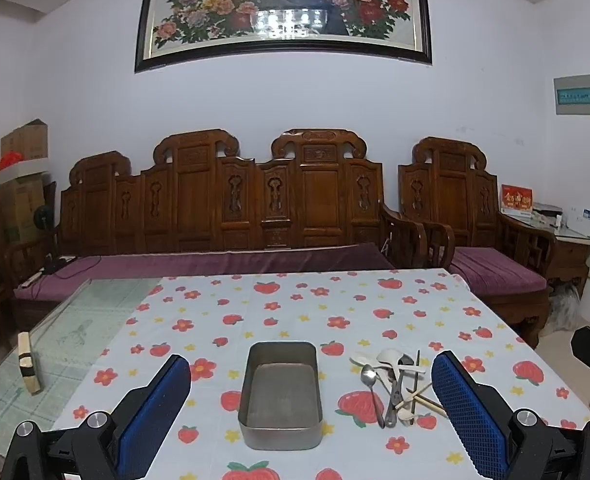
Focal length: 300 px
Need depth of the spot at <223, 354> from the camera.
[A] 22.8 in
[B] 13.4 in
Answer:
[A] 22.8 in
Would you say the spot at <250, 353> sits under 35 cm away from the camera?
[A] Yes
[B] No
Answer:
[B] No
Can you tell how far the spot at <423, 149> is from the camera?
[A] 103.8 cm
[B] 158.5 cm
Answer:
[B] 158.5 cm
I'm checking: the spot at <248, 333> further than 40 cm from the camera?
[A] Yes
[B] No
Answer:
[A] Yes
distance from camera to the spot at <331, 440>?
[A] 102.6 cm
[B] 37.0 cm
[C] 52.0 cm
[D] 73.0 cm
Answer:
[B] 37.0 cm
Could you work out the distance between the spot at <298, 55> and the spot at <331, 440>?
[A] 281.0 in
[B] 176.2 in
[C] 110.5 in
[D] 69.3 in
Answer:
[D] 69.3 in
